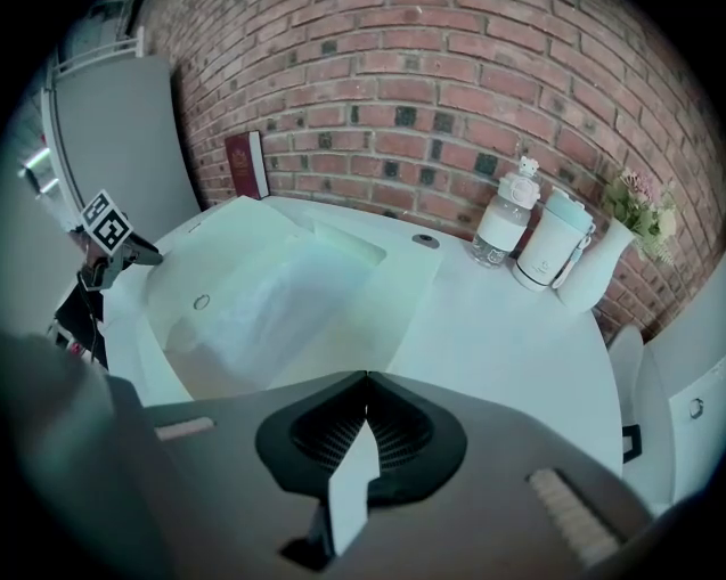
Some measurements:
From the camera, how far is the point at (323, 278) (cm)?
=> Around 26cm.
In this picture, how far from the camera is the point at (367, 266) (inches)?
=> Estimated at 11in.
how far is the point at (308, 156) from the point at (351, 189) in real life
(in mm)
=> 153mm
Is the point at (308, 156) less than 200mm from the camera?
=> nope
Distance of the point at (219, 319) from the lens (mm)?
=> It's 193mm away.
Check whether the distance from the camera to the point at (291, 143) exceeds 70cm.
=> nope
